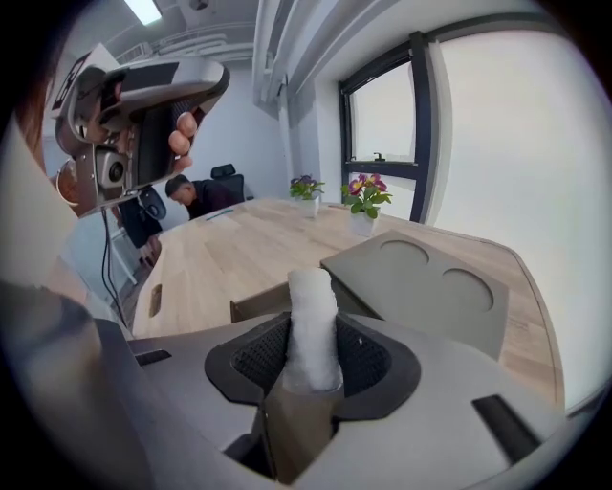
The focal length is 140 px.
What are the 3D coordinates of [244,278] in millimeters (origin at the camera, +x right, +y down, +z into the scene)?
(-129, 69, 255)

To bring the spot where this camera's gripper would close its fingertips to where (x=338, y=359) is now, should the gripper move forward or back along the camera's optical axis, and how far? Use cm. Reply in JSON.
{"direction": "back", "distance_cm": 1.8}

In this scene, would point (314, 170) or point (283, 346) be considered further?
point (314, 170)

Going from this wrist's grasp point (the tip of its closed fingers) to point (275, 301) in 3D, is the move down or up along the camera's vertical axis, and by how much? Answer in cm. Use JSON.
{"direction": "down", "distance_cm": 3.0}

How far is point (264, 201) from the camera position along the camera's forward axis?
0.856 m

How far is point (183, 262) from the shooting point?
0.317 meters

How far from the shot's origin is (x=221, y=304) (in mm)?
201

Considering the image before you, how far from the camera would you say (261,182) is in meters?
2.052

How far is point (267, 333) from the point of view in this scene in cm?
7.4

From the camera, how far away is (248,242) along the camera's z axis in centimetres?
38.4

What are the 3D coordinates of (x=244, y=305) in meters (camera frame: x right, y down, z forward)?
(-0.088, 0.082, 0.168)

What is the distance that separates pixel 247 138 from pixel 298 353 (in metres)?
2.446

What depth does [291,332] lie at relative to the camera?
97mm

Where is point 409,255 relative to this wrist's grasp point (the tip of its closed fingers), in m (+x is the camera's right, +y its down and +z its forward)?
(0.161, -0.034, 0.095)

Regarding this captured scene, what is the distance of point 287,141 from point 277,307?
2.034 meters

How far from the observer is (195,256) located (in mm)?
343

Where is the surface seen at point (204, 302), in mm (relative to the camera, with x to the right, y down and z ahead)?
(-187, 104, 204)

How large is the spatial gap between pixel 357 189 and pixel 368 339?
1.034 ft

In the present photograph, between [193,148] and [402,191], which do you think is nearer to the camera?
[402,191]

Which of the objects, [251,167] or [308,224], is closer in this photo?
[308,224]

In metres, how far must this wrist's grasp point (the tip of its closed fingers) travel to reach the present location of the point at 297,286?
0.019

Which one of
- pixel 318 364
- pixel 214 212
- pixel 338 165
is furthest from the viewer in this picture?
pixel 338 165

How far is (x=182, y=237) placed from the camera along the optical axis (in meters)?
0.481

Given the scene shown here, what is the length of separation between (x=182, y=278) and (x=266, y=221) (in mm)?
331

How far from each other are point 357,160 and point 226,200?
4.128ft

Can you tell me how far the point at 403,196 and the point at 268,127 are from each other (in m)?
2.040

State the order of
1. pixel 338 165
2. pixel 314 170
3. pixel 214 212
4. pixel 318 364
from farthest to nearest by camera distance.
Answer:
pixel 314 170
pixel 338 165
pixel 214 212
pixel 318 364
